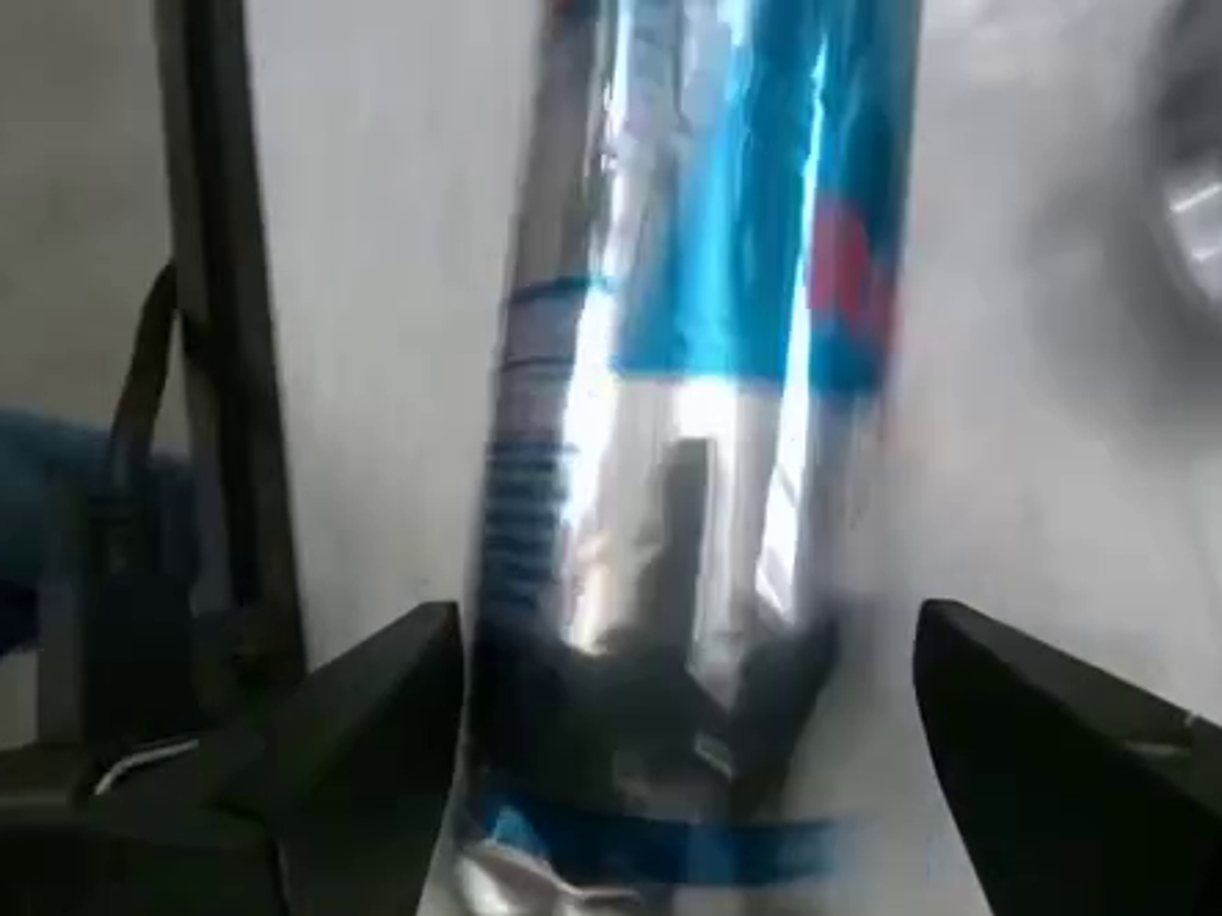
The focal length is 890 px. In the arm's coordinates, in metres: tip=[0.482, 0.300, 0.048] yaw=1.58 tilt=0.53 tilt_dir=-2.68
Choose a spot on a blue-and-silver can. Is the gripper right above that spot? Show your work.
Blue-and-silver can: at (688, 415)
Where the gripper would land: (702, 646)
Gap right in the image ≈ 0.002 m
Gap up in the image ≈ 0.023 m
Image right, in the arm's axes = (cos(yaw), sin(yaw)) = (cos(1.58), sin(1.58)) = (-0.009, 1.000)
Image up, in the arm's axes = (-sin(yaw), cos(yaw)) = (-1.000, -0.009)
Move = gap right × image right + gap up × image up = 0.002 × (-0.009, 1.000) + 0.023 × (-1.000, -0.009) = (-0.023, 0.002) m
New position = tip + move = (0.482, 0.300) + (-0.023, 0.002) = (0.459, 0.302) m
Length of the move = √((-0.023)² + 0.002²) = 0.023 m
Lined up (within 0.02 m)? 0.023 ≥ 0.02, so no
